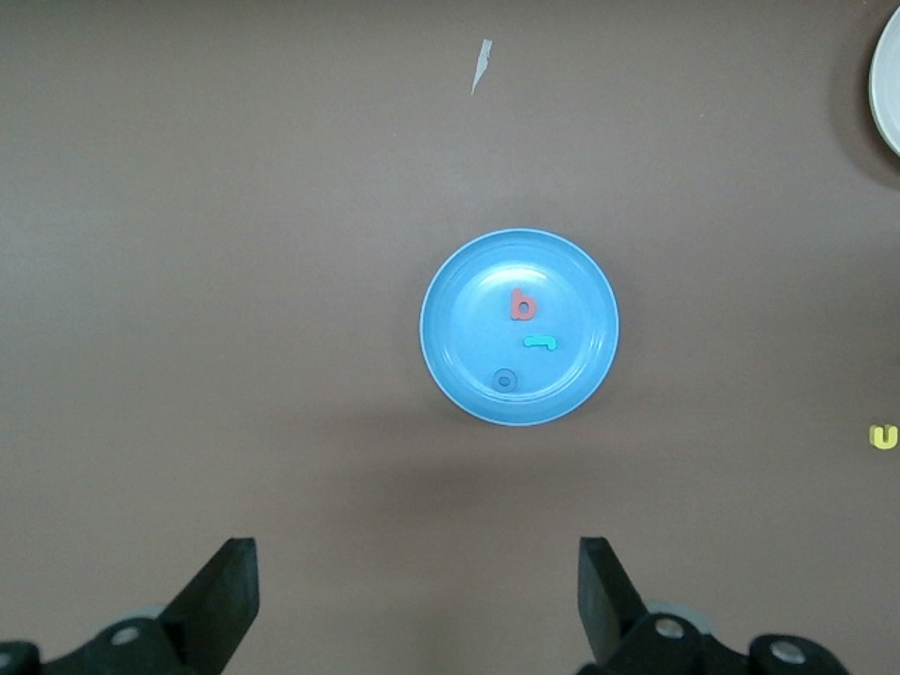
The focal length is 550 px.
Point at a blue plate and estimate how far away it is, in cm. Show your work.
Position in the image: (521, 315)
Edges: (421, 327), (618, 327)
Span in the image = 618 - 421 = 197 px
True span ≈ 19.6 cm
Depth = focal length * true span / span in the image = 550 * 19.6 / 197 = 54.7 cm
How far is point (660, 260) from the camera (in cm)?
55.4
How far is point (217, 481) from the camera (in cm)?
59.9
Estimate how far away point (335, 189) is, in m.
0.559
